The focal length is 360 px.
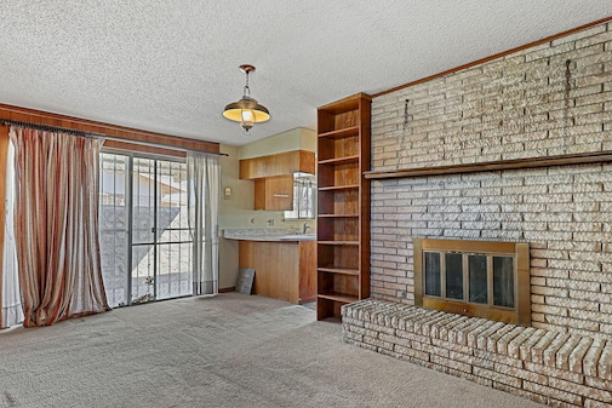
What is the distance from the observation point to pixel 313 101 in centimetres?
434

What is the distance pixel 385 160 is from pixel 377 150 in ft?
0.56

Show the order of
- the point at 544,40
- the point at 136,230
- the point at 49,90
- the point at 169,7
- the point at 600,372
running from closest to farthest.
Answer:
the point at 600,372
the point at 169,7
the point at 544,40
the point at 49,90
the point at 136,230

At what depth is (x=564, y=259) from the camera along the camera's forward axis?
2.74 meters

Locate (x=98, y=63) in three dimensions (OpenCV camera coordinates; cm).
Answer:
(-178, -120, 323)

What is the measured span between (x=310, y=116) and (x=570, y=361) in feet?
12.7

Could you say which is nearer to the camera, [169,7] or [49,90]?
[169,7]

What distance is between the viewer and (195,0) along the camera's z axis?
2.38m

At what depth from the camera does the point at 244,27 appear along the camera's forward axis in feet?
8.84

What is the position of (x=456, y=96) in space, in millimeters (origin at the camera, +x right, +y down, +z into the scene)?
(1416, -1008, 3462)

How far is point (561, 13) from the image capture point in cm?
256

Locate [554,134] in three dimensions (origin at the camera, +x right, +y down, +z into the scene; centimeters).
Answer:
(194, -54, 285)

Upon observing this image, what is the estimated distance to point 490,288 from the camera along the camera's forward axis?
10.1 feet

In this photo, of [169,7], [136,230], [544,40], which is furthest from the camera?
[136,230]

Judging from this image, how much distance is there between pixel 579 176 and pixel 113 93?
4.37m

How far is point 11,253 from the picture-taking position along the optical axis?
427 cm

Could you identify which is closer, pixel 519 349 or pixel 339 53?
pixel 519 349

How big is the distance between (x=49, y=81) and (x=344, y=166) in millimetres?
3203

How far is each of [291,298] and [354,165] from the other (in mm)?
2300

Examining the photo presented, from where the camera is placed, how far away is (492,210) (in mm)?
3167

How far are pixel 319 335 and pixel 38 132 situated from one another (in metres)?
4.08

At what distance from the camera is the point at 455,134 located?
136 inches
